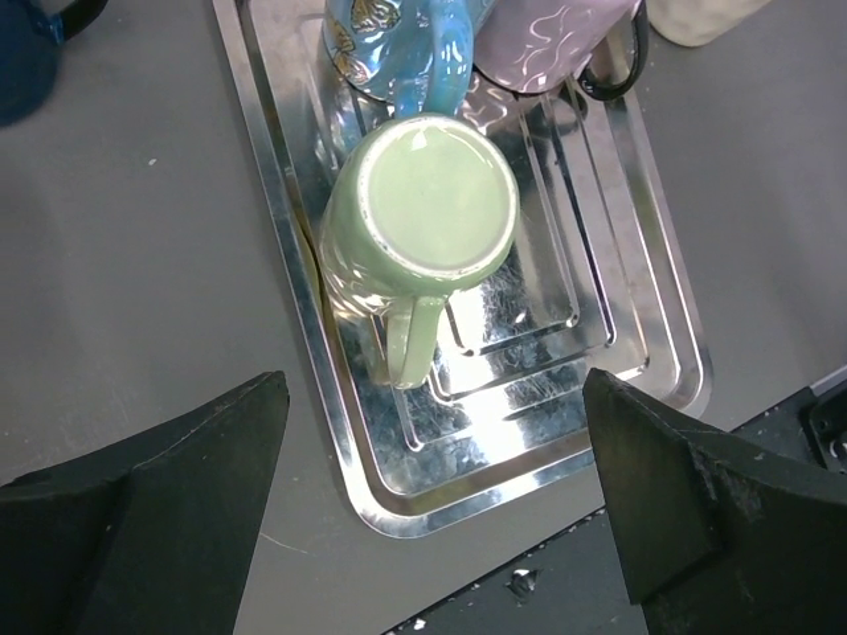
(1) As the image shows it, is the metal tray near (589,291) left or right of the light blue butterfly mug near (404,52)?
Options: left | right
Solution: right
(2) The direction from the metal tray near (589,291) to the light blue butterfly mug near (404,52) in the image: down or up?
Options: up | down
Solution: up
